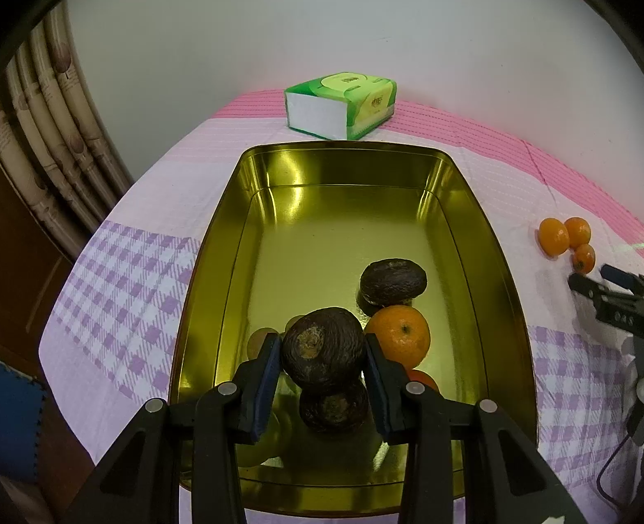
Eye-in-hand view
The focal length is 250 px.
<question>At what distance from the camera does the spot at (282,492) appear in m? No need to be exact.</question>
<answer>0.09 meters</answer>
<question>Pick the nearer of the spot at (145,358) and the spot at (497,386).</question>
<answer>the spot at (497,386)</answer>
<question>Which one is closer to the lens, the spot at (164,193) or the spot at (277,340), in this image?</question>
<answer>the spot at (277,340)</answer>
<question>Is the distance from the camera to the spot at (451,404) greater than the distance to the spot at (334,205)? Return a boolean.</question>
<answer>false</answer>
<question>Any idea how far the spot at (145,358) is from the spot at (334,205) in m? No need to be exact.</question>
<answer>0.19 meters</answer>
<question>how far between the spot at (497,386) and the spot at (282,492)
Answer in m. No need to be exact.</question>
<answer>0.14 meters</answer>
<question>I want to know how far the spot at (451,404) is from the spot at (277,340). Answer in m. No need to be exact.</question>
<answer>0.08 meters</answer>
